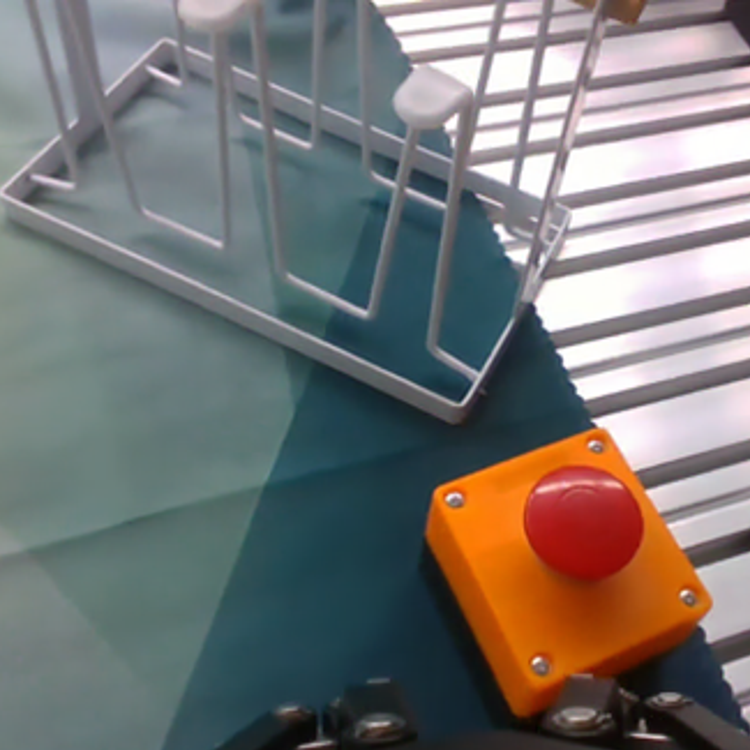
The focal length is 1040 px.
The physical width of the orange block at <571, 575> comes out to 76 mm.
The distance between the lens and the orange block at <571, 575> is 332 mm.
